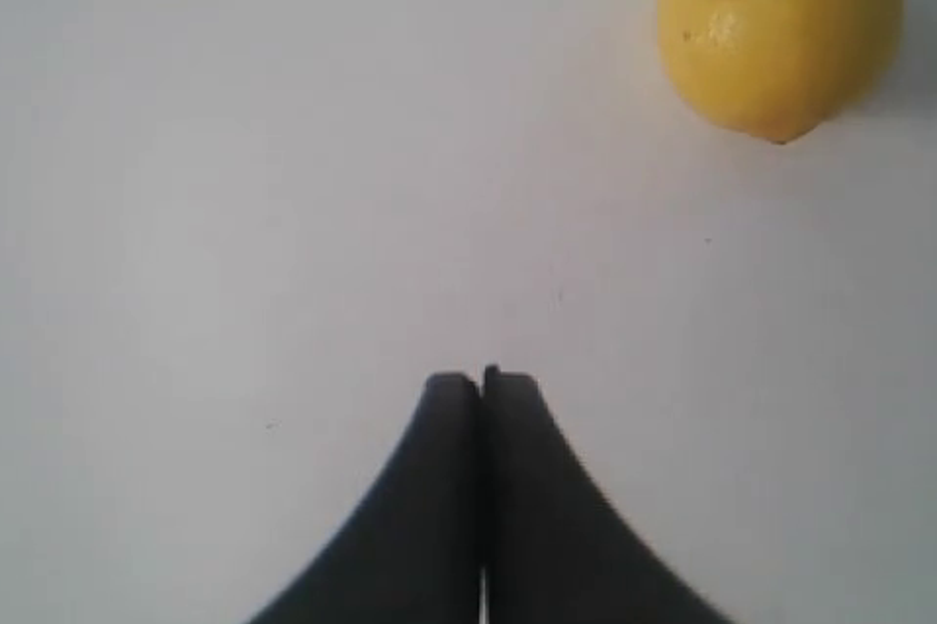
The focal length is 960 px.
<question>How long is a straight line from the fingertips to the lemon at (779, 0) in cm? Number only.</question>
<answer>13.8</answer>
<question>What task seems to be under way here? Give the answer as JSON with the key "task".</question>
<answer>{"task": "possibly picking up a lemon"}</answer>
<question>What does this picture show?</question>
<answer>A yellow lemon-like fruit sits at the top right of a plain pale surface, with the dark fingers of a gripper reaching in from the bottom.</answer>
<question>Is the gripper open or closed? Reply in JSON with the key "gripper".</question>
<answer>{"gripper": "closed"}</answer>
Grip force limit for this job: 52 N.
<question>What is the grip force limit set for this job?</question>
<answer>52 N</answer>
